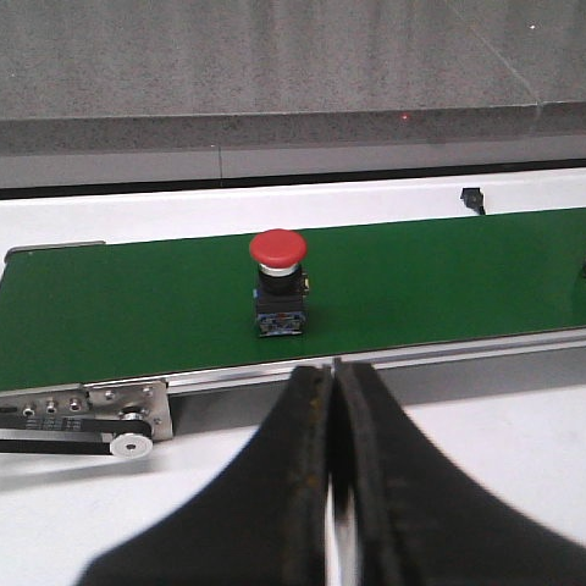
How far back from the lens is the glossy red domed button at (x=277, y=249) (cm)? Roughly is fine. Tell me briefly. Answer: It's about 40 cm away.
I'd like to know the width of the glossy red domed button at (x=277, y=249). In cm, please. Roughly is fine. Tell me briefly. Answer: Close to 4 cm.
